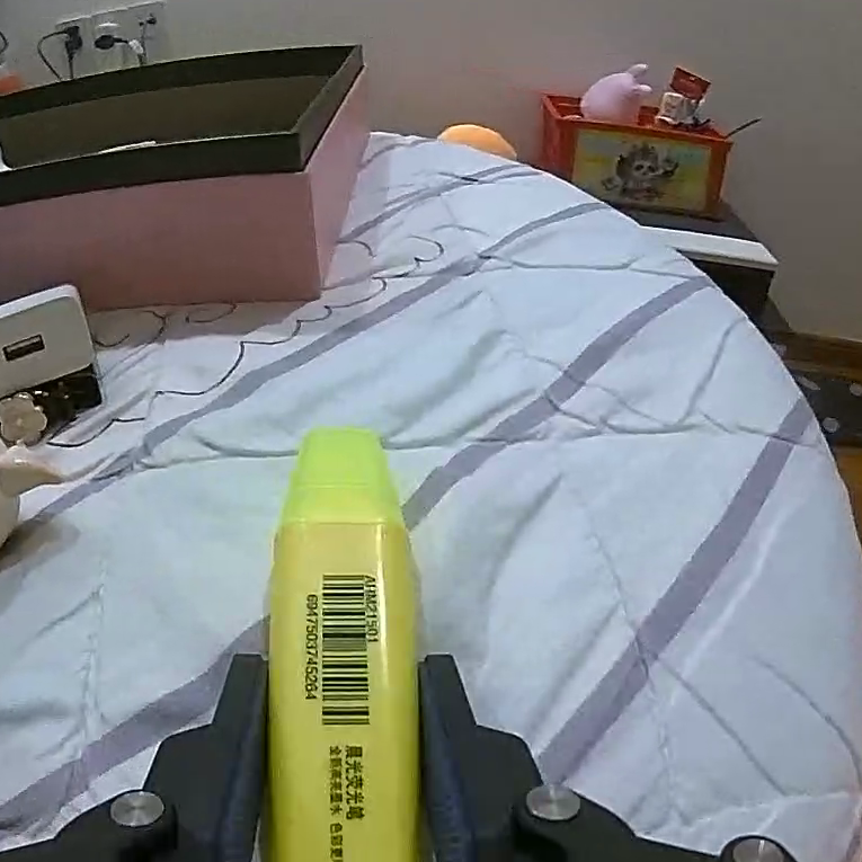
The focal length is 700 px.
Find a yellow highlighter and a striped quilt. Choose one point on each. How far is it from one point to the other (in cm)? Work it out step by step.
Yellow highlighter: pixel (344, 702), depth ≈ 10.4 cm
Striped quilt: pixel (578, 454), depth ≈ 16.0 cm
Gap in the image plane ≈ 7.1 cm
Depth gap = 16.0 − 10.4 = 5.6 cm
Total distance = √(gap in the image plane² + depth gap²) = √(7.1² + 5.6²) = 9.0 cm
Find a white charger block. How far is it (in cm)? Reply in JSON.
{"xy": [26, 341], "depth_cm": 18.3}
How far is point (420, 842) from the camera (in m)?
0.10
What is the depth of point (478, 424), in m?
0.17
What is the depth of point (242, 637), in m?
0.13
